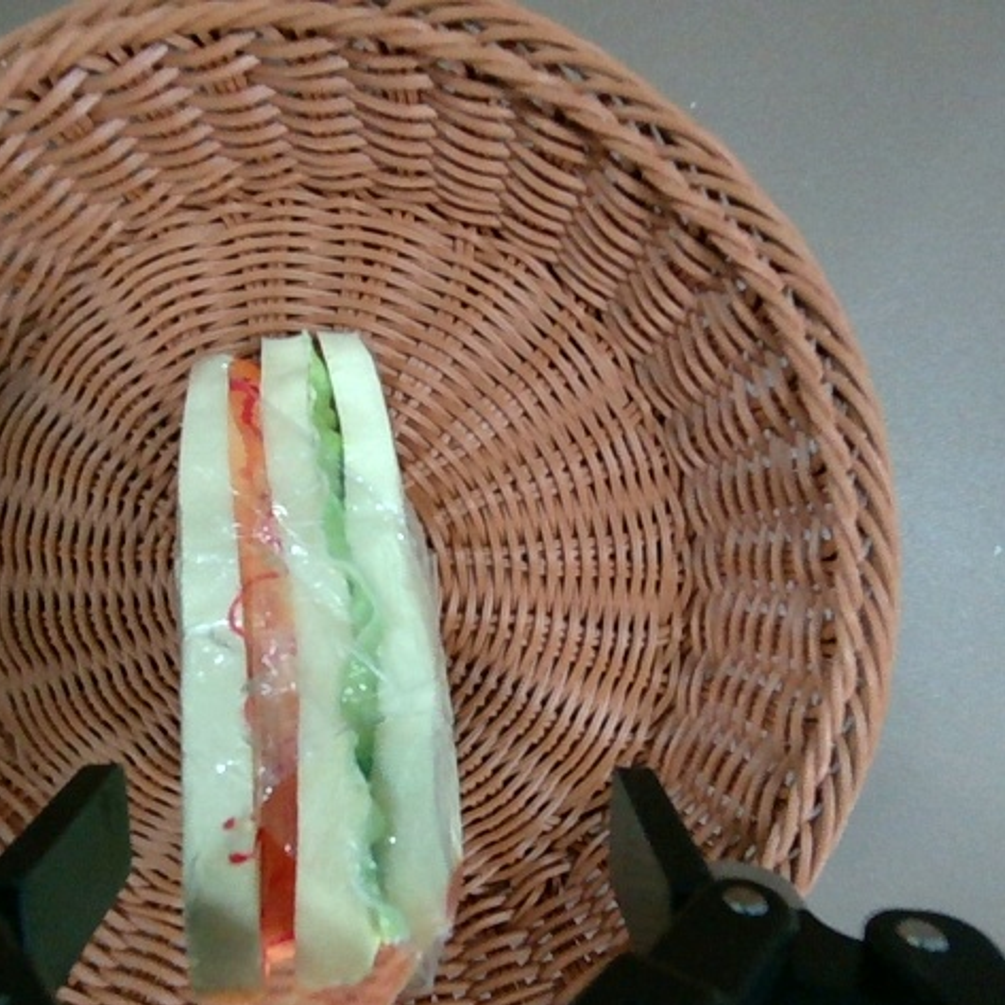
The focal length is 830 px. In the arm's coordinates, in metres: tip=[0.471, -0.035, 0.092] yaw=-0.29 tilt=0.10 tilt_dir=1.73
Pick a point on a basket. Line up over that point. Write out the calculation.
Basket: pixel (137, 190)
Going straight down, the gripper lands at: (375, 785)
Offset right in the picture ≈ -0.070 m
Offset up in the picture ≈ 0.138 m
Picture right, in the arm's axes = (cos(yaw), sin(yaw)) = (cos(-0.29), sin(-0.29)) = (0.958, -0.286)
Picture up, in the arm's axes = (-sin(yaw), cos(yaw)) = (0.286, 0.958)
Move = offset right · picture right + offset up · picture up = -0.070 · (0.958, -0.286) + 0.138 · (0.286, 0.958) = (-0.028, 0.152) m
Target = tip + move = (0.471, -0.035) + (-0.028, 0.152) = (0.443, 0.117) m
Distance to move = √((-0.028)² + 0.152²) = 0.155 m
Lined up before the move (within 0.02 m)? 0.155 ≥ 0.02, so no
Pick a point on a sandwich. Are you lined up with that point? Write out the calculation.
Sandwich: pixel (319, 787)
Going straight down, the gripper lands at: (375, 785)
Offset right in the picture ≈ -0.007 m
Offset up in the picture ≈ 0.008 m
Picture right, in the arm's axes = (cos(yaw), sin(yaw)) = (cos(-0.29), sin(-0.29)) = (0.958, -0.286)
Picture up, in the arm's axes = (-sin(yaw), cos(yaw)) = (0.286, 0.958)
Move = offset right · picture right + offset up · picture up = -0.007 · (0.958, -0.286) + 0.008 · (0.286, 0.958) = (-0.004, 0.010) m
Target = tip + move = (0.471, -0.035) + (-0.004, 0.010) = (0.467, -0.025) m
Distance to move = √((-0.004)² + 0.010²) = 0.011 m
Lined up (within 0.02 m)? 0.011 < 0.02, so yes
